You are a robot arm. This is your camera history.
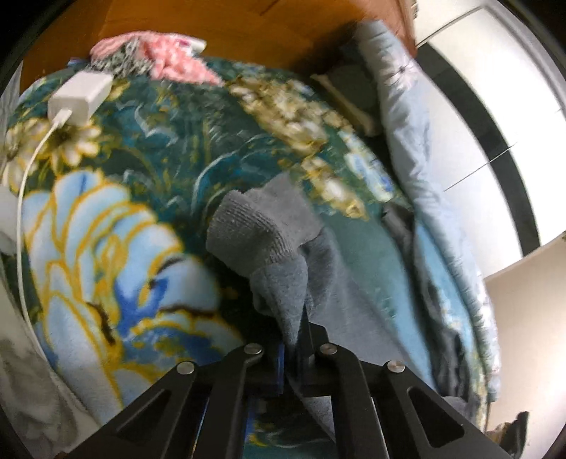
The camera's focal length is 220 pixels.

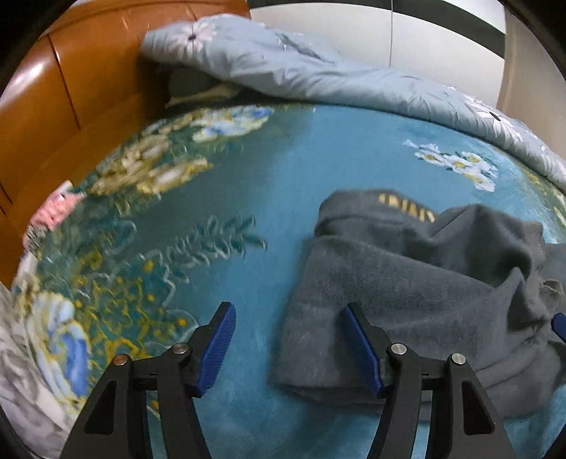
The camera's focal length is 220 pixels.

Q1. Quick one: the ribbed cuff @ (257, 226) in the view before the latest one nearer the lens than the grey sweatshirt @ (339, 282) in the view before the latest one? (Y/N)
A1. Y

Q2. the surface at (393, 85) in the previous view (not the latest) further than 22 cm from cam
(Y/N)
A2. Y

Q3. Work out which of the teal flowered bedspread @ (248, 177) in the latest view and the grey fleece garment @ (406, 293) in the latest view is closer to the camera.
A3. The grey fleece garment is nearer the lens.

